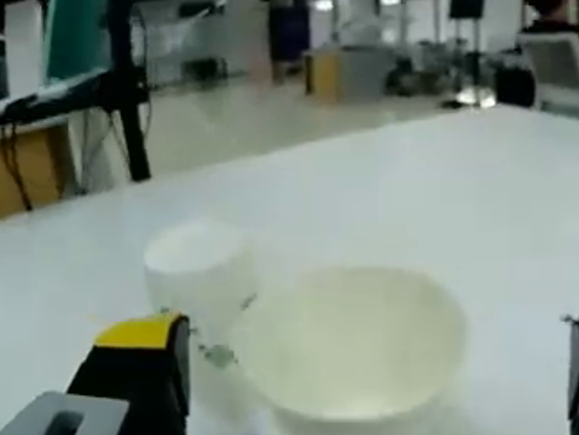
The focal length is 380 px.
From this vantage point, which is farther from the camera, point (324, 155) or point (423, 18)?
point (423, 18)

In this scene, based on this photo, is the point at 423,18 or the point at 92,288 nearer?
the point at 92,288

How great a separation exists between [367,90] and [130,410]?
18.063ft

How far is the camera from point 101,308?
266 millimetres

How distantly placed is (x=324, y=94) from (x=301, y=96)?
1.542 feet

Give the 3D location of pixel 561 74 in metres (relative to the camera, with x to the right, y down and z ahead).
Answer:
(1.221, -0.625, 1.312)

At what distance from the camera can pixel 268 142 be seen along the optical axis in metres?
3.841

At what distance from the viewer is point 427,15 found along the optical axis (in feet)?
15.827

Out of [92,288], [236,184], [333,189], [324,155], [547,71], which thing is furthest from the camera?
[547,71]

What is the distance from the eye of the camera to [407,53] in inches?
203.14

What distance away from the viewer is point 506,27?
440.9 centimetres

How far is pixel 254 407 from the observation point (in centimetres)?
18.2

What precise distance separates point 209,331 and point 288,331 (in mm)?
52

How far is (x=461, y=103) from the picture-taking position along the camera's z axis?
14.236 ft

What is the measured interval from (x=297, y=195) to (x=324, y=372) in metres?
0.302

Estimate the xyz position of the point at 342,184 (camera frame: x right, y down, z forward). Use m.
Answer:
(0.062, -0.039, 0.441)

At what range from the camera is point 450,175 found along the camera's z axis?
43.1 centimetres

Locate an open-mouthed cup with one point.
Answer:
(353, 374)
